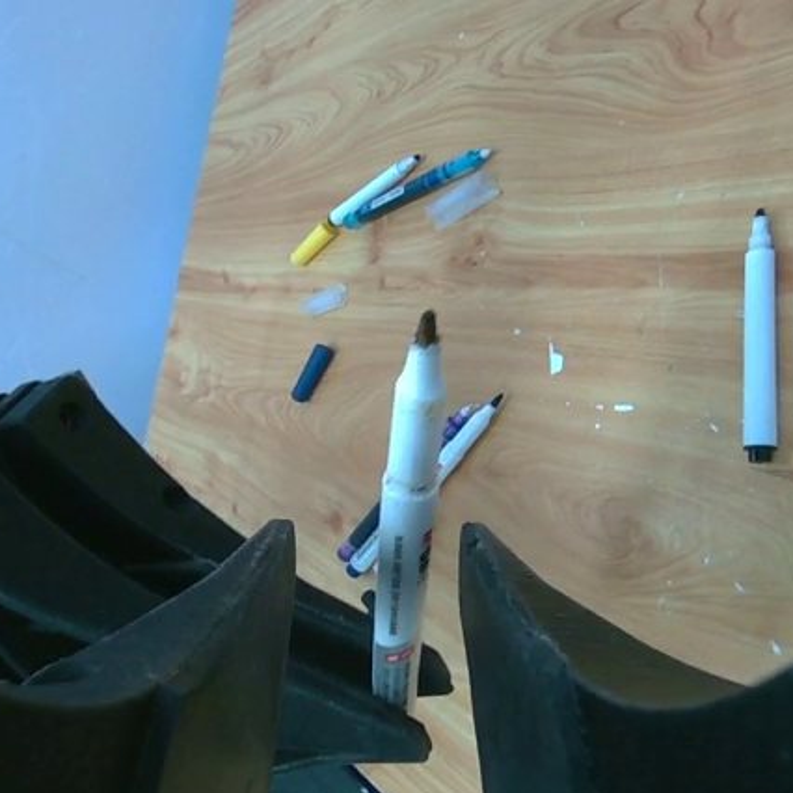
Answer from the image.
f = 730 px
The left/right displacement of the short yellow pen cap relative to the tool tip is 1.3 in left.
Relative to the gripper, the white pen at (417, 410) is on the right.
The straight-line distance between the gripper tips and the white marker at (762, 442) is 5.9 in.
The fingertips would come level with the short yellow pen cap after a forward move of 12.7 in.
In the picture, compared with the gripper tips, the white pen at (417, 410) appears higher.
